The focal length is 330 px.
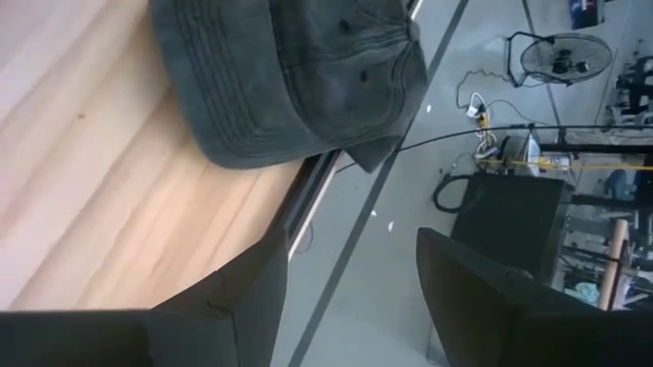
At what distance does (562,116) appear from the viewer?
3.340 metres

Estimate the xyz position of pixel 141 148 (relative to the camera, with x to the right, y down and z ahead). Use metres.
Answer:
(-0.124, -0.026, 0.224)

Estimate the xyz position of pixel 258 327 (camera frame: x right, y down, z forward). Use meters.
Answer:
(-0.014, 0.031, 0.072)

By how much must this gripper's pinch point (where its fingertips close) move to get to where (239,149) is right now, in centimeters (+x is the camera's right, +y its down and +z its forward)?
(-7.0, -4.5, 12.6)

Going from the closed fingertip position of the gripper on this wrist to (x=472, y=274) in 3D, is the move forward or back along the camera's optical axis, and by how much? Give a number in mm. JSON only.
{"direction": "back", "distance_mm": 35}

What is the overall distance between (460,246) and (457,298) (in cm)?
1.5

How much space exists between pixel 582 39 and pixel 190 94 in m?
2.872

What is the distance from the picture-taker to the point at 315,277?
148.7cm

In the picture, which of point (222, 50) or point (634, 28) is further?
point (634, 28)

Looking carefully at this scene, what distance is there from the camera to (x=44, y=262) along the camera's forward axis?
0.199 meters

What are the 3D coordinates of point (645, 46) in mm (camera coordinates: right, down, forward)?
(4474, -1943, 4561)

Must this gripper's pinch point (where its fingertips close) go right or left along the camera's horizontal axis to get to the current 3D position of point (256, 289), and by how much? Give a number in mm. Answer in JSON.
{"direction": "left", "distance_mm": 24}

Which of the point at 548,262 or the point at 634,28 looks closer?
the point at 548,262

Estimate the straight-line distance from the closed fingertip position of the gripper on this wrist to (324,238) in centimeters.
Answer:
140.8

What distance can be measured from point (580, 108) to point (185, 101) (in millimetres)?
4629

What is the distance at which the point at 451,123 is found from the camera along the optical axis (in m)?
2.096

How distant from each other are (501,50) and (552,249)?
58.76 inches

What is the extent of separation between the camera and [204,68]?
199 millimetres

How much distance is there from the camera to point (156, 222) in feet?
0.775

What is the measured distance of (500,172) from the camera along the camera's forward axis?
7.709 ft

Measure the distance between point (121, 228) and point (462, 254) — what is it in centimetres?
22.1

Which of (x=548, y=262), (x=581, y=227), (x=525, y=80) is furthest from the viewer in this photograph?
(x=525, y=80)

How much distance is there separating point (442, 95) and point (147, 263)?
6.713 feet

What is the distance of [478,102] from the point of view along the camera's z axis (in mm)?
2288

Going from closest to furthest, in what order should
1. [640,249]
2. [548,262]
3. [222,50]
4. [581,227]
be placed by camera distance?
1. [222,50]
2. [548,262]
3. [640,249]
4. [581,227]

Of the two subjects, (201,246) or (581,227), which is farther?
(581,227)

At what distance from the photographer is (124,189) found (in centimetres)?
22.1
